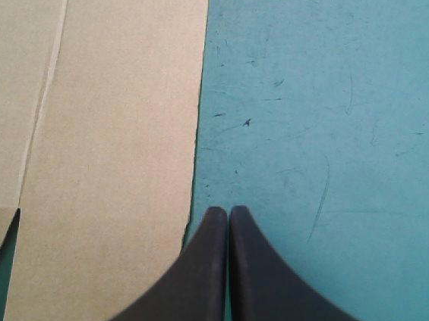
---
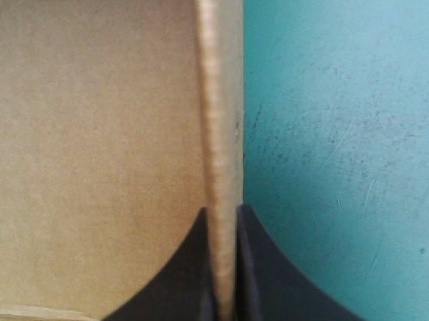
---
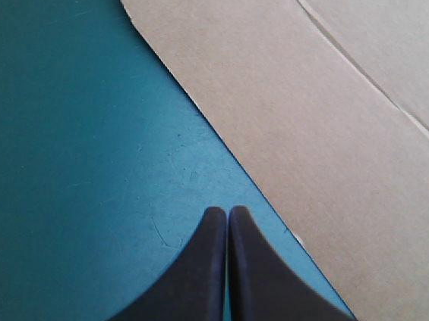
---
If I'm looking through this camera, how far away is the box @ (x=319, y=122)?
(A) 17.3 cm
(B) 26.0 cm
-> (B) 26.0 cm
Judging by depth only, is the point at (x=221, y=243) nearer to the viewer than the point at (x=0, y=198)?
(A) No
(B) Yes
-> (B) Yes
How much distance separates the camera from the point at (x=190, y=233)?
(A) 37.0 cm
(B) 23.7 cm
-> (B) 23.7 cm
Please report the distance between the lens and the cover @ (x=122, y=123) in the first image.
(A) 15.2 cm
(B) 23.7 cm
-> (B) 23.7 cm
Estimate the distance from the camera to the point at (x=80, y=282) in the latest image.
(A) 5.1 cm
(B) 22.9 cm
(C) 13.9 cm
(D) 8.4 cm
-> (B) 22.9 cm
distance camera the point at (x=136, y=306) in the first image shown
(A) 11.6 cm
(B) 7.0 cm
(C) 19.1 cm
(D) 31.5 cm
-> (B) 7.0 cm
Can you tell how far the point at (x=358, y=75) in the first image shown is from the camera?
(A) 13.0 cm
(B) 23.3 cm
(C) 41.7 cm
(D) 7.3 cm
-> (B) 23.3 cm
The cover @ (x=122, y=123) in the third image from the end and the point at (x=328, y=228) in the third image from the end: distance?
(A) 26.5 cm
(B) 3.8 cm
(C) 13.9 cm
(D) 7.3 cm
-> (C) 13.9 cm
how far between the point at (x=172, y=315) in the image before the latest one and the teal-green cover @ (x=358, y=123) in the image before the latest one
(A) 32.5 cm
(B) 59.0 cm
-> (A) 32.5 cm
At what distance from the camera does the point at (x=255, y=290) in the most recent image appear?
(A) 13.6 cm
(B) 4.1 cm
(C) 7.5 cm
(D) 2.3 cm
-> (C) 7.5 cm
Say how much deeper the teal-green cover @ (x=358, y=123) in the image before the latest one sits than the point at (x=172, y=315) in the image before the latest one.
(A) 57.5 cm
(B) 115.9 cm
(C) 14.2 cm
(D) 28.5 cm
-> (D) 28.5 cm
